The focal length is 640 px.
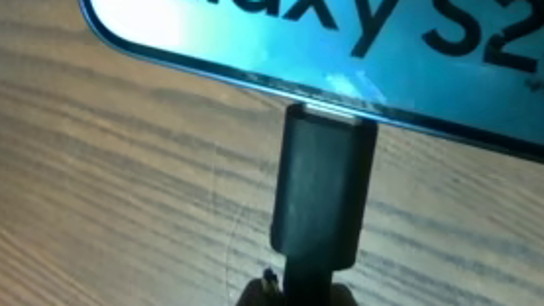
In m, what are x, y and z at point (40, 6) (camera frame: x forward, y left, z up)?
(0.279, 0.100, 0.064)

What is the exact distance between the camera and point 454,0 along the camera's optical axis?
0.063m

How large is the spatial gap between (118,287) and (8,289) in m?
0.065

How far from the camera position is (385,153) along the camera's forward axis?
0.235 m

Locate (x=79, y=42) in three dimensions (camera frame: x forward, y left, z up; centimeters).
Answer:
(27.5, 8.2, 4.8)

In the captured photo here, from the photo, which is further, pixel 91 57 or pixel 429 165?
pixel 91 57

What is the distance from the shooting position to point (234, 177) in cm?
26.2

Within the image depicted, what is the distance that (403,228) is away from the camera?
0.785 ft

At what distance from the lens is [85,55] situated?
27.6cm

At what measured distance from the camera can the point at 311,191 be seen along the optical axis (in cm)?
8.0

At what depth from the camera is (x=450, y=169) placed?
0.745 feet

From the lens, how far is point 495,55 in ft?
0.210

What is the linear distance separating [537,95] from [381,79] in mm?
16

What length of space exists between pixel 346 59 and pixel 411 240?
0.180m

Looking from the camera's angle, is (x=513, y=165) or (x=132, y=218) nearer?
(x=513, y=165)

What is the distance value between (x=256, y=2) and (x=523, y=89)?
0.100 feet

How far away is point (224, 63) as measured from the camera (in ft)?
0.248

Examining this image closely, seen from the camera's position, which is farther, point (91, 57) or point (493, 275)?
point (91, 57)

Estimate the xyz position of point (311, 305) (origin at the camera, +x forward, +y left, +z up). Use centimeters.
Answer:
(8.5, -0.5, -1.9)

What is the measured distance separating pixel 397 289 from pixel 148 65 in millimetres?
133

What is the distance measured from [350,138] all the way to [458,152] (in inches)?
6.24
